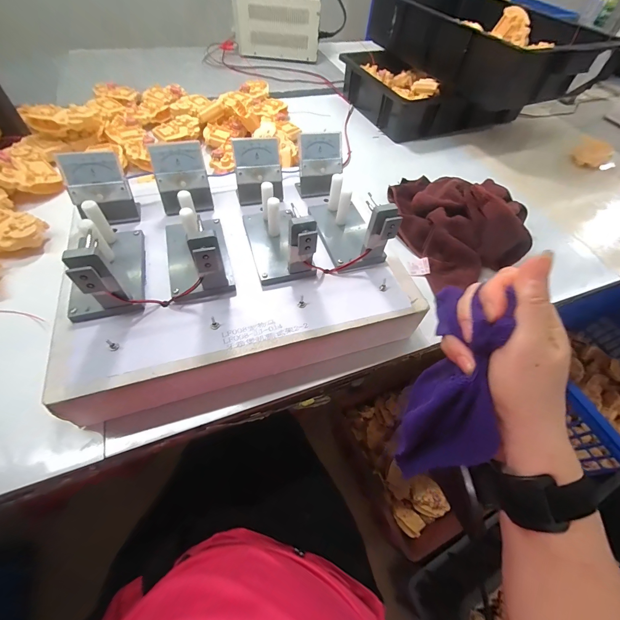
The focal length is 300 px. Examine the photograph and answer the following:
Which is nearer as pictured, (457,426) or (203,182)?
(457,426)

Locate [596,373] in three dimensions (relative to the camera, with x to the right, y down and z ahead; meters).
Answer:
(1.077, 0.240, 1.109)

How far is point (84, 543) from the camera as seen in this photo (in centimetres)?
87.4

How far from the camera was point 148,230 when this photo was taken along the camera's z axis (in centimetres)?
38.1

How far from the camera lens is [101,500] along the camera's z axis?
0.89 m

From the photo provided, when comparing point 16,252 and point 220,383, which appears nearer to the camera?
point 220,383

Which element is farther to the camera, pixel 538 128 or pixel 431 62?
pixel 538 128

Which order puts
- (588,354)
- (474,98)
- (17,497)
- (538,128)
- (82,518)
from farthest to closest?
(588,354)
(82,518)
(538,128)
(474,98)
(17,497)

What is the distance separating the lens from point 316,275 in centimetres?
36.2

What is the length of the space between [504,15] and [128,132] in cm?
94.8

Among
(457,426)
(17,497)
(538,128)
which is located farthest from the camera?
(538,128)

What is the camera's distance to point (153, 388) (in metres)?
0.29

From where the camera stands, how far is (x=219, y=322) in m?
0.32

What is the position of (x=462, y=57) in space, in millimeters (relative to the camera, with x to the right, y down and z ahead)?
(316, -523, 613)

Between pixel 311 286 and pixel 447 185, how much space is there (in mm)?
343

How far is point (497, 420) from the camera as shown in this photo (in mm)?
213

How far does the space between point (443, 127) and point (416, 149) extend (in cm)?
10.2

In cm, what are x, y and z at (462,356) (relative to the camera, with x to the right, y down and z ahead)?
(11.7, 3.6, 22.6)

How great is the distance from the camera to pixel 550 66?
580 millimetres

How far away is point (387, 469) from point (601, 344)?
104.4 cm

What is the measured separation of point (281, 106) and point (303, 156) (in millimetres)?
389

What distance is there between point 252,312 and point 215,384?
0.09 meters

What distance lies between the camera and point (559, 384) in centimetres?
20.0
